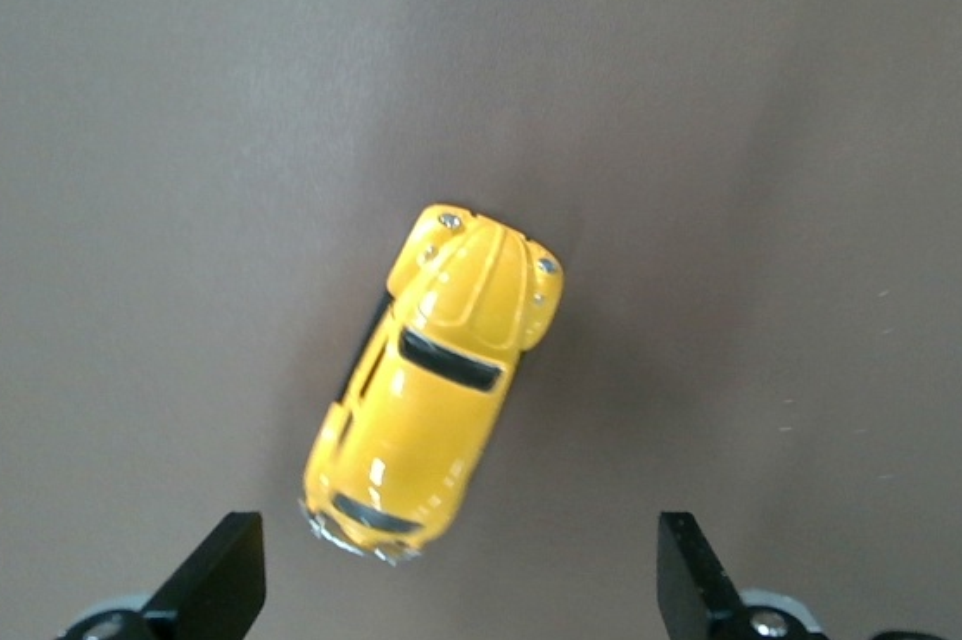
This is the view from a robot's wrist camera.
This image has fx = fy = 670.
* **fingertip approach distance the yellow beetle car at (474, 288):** 0.02 metres
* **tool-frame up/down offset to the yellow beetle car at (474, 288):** 0.06 metres up
